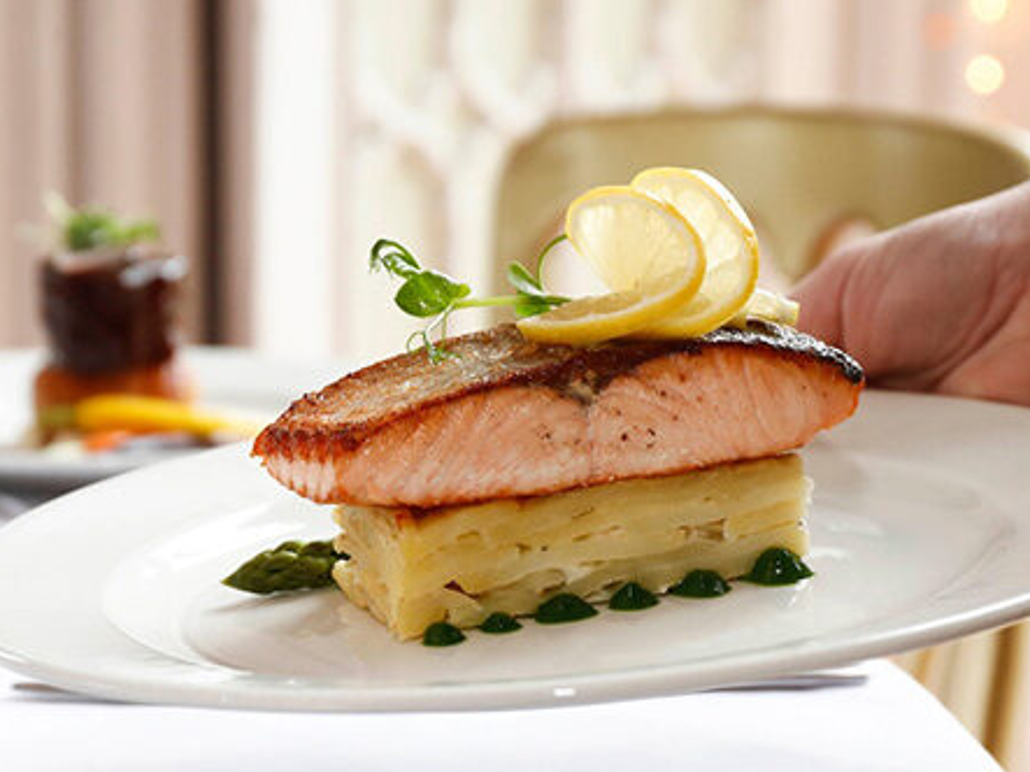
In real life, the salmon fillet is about 13.8 centimeters long.
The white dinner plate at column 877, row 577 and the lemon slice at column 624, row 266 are 9.5 centimeters apart.
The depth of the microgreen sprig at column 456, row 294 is 67.5 centimeters.
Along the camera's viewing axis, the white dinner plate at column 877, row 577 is 66.1 centimeters out.
